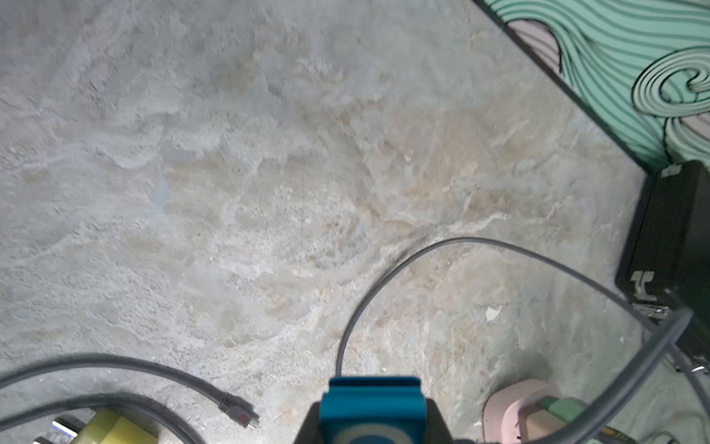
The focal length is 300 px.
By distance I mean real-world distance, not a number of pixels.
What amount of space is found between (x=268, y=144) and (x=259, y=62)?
0.07 metres

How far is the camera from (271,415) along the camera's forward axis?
0.812ft

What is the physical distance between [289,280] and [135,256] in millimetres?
114

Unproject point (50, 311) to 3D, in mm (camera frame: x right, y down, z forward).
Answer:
(-207, 57, 214)

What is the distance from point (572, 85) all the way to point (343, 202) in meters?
0.41

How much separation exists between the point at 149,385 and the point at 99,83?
21.4cm

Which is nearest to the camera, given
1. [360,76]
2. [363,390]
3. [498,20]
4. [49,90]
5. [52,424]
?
[363,390]

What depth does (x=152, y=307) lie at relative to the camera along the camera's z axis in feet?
0.76

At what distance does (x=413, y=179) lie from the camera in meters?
0.32

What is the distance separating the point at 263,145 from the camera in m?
0.28

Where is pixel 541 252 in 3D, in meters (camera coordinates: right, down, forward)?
(0.240, 0.037, 0.370)

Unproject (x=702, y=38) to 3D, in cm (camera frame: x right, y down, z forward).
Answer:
(40.2, -19.9, 33.7)

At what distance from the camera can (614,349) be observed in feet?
1.30

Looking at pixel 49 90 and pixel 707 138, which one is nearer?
pixel 49 90

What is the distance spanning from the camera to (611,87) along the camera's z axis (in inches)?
16.73

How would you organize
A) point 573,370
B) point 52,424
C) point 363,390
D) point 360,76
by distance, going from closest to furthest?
1. point 363,390
2. point 52,424
3. point 360,76
4. point 573,370

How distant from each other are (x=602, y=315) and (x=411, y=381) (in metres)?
0.46

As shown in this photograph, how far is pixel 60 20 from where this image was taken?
0.24 m

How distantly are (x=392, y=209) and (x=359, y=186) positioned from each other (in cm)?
4.1

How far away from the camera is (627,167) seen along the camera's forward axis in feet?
1.47

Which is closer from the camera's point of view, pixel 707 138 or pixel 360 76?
pixel 360 76

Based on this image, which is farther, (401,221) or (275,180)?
(401,221)

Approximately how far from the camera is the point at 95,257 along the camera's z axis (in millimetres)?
226
